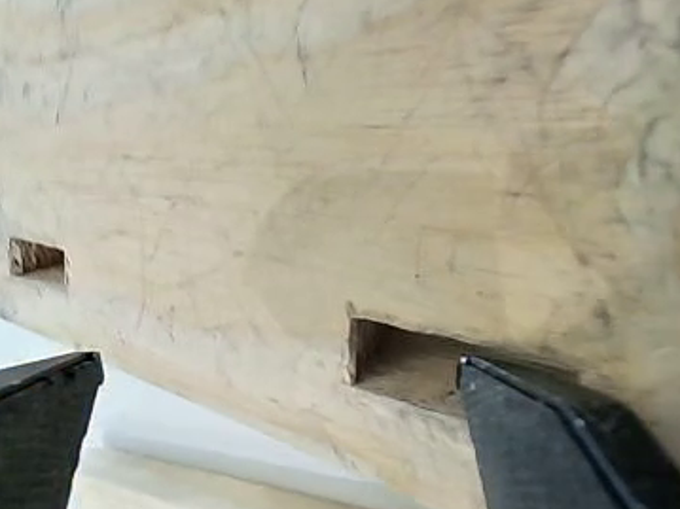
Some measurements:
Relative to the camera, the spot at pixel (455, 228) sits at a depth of 89 millimetres.
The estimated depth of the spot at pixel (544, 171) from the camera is 82 millimetres.
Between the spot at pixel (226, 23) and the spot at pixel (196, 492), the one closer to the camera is the spot at pixel (226, 23).
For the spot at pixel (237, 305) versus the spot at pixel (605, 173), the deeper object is the spot at pixel (237, 305).
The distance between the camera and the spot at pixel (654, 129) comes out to 77 millimetres.
